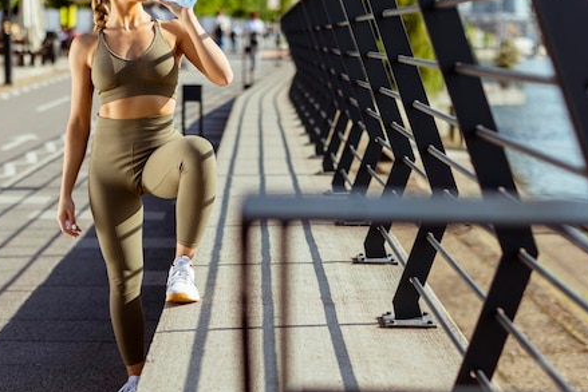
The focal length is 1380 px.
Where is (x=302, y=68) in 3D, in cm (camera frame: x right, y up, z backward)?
(10, 157, -1700)

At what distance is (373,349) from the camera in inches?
182

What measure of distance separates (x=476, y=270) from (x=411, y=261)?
1101 centimetres

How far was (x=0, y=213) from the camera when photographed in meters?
11.2

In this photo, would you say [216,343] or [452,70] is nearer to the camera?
[452,70]

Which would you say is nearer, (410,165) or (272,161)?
(410,165)

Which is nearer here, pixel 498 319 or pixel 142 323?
pixel 498 319

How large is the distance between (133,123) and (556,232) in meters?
2.55

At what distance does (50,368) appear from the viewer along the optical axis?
20.2 ft

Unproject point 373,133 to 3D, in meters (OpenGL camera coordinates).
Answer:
(0.41, 0.33, -7.14)

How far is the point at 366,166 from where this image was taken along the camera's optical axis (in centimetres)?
732

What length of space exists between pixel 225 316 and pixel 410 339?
73 centimetres

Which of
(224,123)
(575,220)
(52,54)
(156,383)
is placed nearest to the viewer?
(575,220)

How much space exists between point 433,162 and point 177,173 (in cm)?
87

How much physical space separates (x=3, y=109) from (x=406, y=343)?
20130 mm

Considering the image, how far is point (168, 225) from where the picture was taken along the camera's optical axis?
10.7 m

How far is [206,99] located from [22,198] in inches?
643

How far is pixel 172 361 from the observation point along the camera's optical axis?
4425 millimetres

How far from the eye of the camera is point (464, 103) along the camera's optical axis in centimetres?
359

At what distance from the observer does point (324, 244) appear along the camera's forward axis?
22.8 ft

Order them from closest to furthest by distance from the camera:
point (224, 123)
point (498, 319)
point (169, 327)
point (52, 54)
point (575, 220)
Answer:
point (575, 220), point (498, 319), point (169, 327), point (224, 123), point (52, 54)

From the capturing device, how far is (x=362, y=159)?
7.49 m

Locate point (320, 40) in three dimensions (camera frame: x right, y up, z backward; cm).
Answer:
(22, 126, -1118)
